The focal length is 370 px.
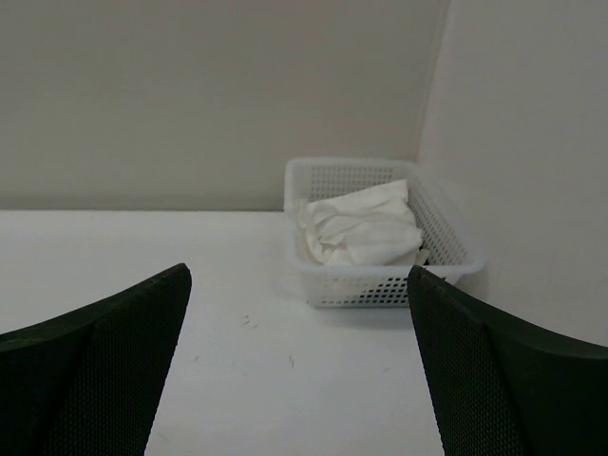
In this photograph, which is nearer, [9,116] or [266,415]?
[266,415]

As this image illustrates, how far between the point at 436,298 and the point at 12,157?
840 mm

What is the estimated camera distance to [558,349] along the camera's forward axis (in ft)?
0.222

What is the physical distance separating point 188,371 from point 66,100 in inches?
20.34

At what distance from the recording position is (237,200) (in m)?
0.784

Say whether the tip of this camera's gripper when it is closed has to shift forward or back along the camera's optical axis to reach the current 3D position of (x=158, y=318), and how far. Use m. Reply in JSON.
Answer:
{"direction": "back", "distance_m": 0.031}

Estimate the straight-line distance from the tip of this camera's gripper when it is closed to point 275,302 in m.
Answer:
0.415

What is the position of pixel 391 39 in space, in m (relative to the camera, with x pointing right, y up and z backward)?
(0.135, 0.316, -0.630)

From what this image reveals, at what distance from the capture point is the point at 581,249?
1.144ft

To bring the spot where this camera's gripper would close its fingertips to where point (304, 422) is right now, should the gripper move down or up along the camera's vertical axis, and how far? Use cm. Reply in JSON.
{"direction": "down", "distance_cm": 19.5}

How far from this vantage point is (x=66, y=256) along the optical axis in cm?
61.5

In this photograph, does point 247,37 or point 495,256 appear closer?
point 495,256

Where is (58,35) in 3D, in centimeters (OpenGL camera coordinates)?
(-40.1, 30.0, -58.2)

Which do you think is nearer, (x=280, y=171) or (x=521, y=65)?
(x=521, y=65)

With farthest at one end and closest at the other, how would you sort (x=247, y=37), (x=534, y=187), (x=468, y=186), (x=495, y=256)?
(x=247, y=37) > (x=468, y=186) > (x=495, y=256) > (x=534, y=187)

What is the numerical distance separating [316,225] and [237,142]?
0.244 metres

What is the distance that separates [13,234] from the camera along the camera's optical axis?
2.161 ft

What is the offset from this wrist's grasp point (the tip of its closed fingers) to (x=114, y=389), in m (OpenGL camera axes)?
(-0.044, -0.022, 0.056)

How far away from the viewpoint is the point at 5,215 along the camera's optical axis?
0.708 meters

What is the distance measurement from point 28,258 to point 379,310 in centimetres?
56.9

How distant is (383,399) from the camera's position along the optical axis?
0.428 m

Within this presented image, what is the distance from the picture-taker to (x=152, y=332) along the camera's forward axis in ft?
0.376

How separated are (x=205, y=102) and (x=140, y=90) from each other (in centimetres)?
11.1

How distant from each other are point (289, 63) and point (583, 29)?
1.396 feet

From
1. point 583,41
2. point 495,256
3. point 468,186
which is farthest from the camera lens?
point 468,186

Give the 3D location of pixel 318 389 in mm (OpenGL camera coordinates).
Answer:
(7, -192, -436)

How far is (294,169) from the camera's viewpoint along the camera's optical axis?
28.13 inches
